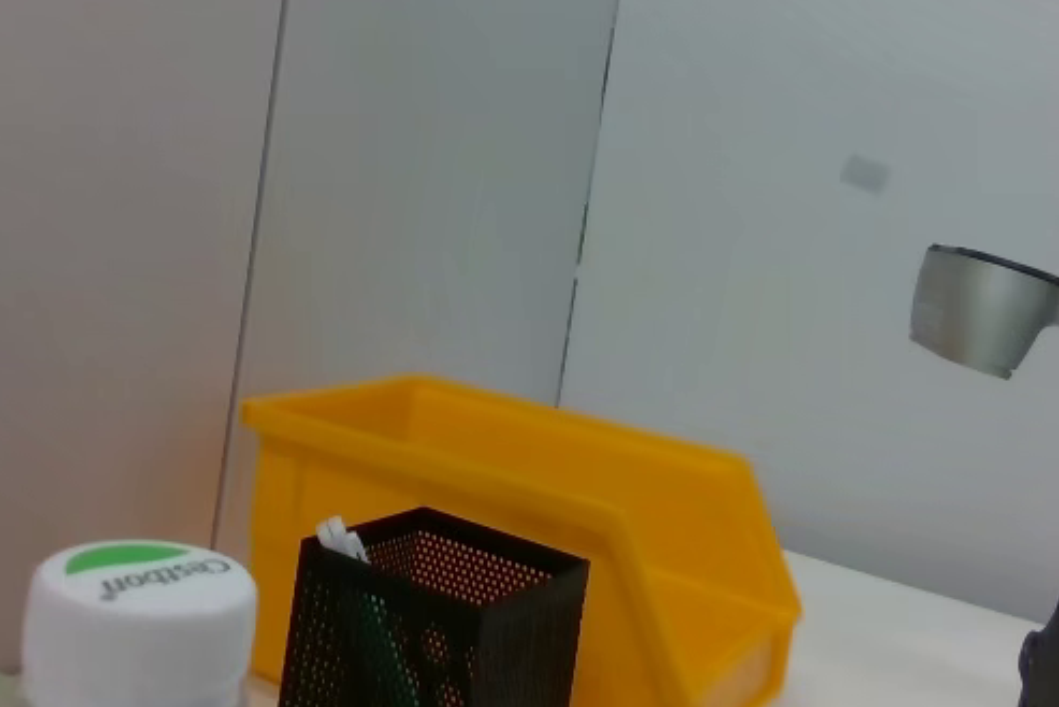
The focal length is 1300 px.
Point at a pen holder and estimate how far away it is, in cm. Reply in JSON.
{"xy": [450, 635], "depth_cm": 39.3}
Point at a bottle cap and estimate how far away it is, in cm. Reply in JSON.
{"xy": [136, 626], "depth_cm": 17.6}
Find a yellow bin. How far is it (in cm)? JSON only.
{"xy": [694, 609], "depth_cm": 59.1}
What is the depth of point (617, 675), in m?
0.481
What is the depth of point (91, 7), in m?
0.524
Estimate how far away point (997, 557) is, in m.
0.891
